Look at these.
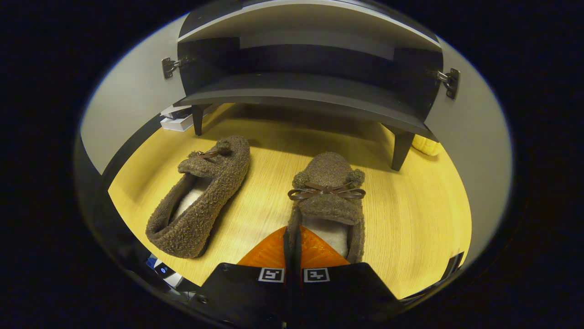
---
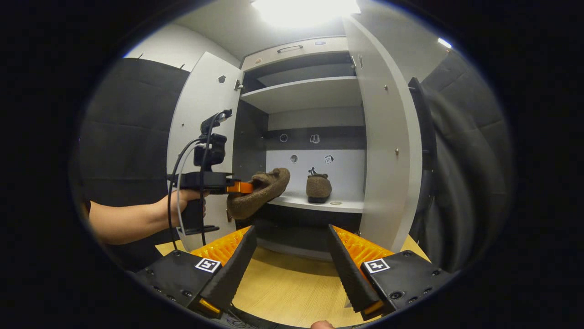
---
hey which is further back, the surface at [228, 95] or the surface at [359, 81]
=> surface at [228, 95]
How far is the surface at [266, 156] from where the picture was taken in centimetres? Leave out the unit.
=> 76.8
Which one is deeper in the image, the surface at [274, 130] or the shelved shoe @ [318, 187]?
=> surface at [274, 130]
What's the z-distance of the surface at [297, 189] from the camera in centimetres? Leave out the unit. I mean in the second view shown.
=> 70.5
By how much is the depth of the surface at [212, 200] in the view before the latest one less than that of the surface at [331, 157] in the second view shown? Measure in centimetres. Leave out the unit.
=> 51.1
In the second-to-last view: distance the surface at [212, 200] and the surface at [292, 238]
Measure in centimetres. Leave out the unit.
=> 9.8
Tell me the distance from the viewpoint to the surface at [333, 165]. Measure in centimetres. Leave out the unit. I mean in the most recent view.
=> 64.9
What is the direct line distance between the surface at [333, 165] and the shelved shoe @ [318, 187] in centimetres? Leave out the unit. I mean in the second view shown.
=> 27.3
